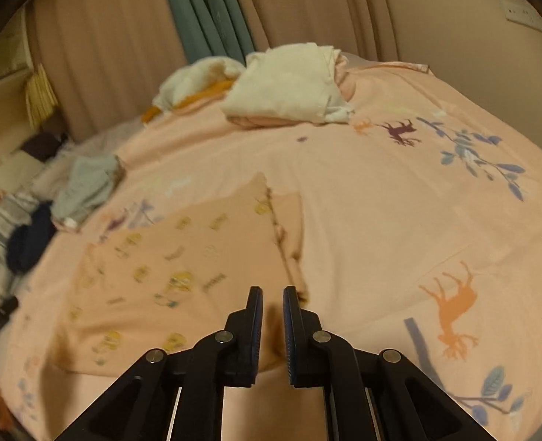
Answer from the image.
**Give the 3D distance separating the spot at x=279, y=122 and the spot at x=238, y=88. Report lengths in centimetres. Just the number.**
13.8

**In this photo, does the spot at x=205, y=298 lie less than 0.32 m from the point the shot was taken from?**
Yes

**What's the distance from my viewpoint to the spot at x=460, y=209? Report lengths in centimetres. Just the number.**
18.6

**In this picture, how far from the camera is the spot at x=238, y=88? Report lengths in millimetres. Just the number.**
468

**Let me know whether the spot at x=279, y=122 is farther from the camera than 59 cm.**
No

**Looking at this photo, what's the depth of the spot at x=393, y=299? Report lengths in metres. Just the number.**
0.151

